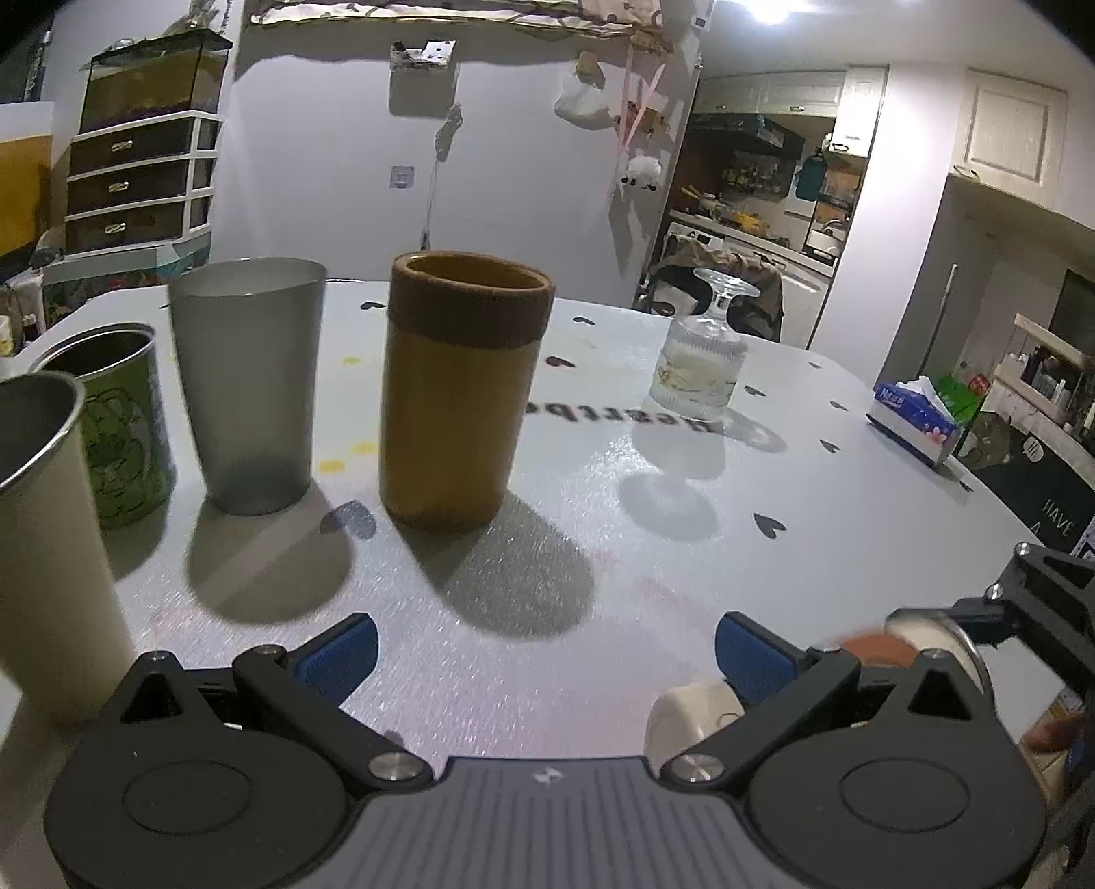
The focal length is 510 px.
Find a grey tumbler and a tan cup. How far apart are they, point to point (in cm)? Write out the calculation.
Grey tumbler: pixel (250, 383), depth ≈ 19.0 cm
Tan cup: pixel (466, 390), depth ≈ 20.8 cm
Difference across the image ≈ 9.4 cm
Depth difference = 20.8 − 19.0 = 1.8 cm
Straight-line distance = √(difference across the image² + depth difference²) = √(9.4² + 1.8²) = 9.6 cm
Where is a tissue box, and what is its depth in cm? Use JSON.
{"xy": [914, 421], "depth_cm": 51.3}
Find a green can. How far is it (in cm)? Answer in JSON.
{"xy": [120, 425], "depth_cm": 17.4}
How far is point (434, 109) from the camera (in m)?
0.907
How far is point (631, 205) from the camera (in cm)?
115.8
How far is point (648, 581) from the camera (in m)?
0.252
